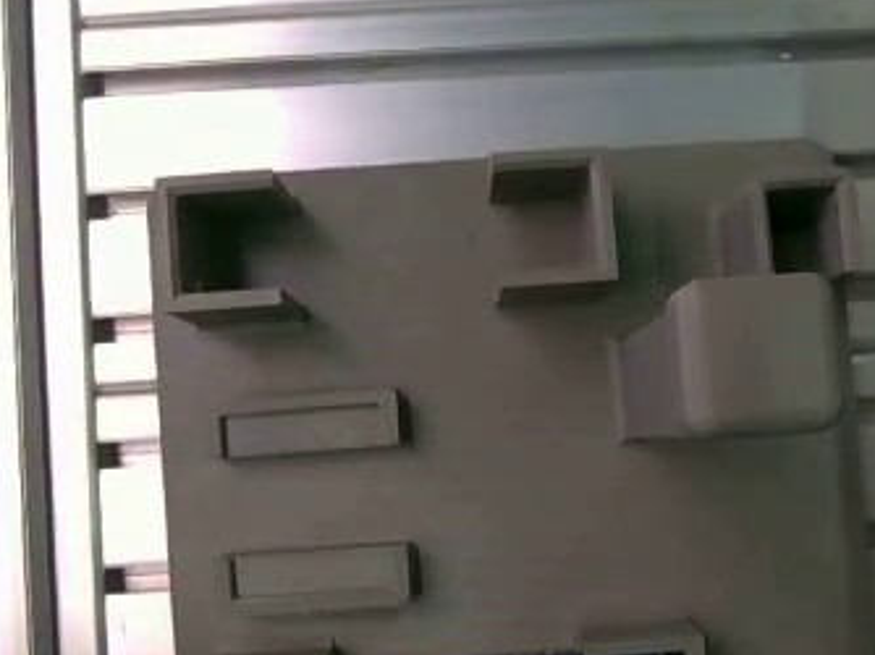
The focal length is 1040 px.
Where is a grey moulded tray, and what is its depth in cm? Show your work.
Position in the image: (509, 436)
Opposite edges: (170, 514), (855, 470)
Apparent span = sqrt((855 - 170)^2 + (514 - 470)^2) = 686 px
True span ≈ 21.5 cm
Distance = focal length * true span / apparent span = 1040 * 21.5 / 686 = 32.6 cm
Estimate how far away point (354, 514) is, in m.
0.322
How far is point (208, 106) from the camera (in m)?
0.333
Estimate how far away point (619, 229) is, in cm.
32.7
